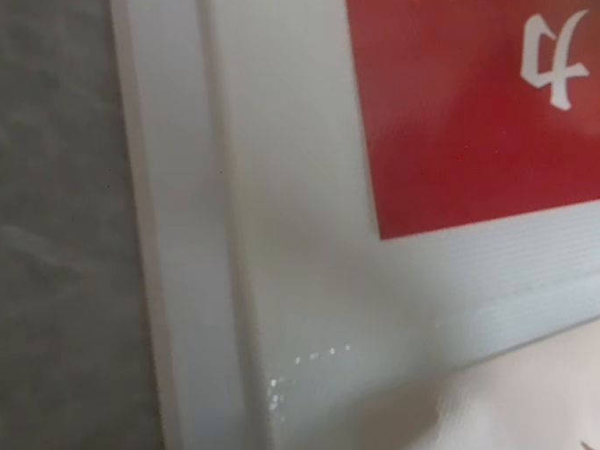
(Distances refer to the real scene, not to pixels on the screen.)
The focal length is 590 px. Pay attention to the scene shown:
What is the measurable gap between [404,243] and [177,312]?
0.136ft

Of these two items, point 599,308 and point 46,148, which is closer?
point 46,148

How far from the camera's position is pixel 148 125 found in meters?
0.102

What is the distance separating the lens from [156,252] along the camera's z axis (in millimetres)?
103

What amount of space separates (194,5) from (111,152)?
2.8cm

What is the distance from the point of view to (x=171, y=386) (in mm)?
105

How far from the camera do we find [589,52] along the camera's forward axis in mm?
118

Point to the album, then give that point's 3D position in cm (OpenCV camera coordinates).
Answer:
(215, 104), at (-1.4, -2.0, 10.5)

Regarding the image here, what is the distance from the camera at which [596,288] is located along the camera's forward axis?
0.120 m

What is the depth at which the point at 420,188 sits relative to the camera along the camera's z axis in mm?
108

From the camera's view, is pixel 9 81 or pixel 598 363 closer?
pixel 9 81

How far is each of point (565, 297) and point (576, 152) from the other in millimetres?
28

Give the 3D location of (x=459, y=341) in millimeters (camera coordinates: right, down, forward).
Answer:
(31, 21, 113)

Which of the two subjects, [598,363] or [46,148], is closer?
[46,148]

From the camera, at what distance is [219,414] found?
0.106 m

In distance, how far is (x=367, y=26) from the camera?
0.106 meters

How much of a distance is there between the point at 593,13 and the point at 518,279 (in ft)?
0.183

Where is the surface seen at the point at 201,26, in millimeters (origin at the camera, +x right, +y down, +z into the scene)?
(-17, -33, 105)
